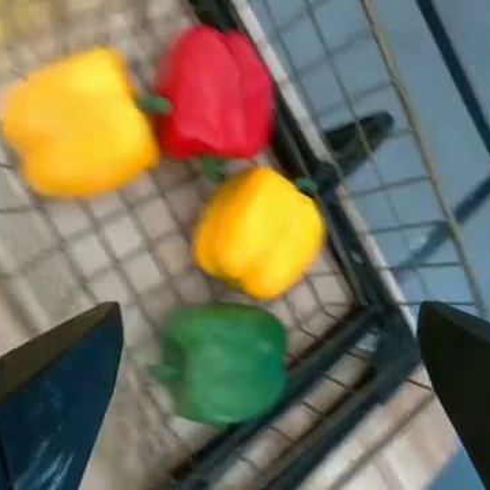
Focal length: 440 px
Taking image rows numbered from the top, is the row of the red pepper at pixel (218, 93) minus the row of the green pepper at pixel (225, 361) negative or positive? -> Negative.
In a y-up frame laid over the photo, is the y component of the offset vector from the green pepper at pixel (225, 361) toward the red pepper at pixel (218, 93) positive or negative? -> Positive.
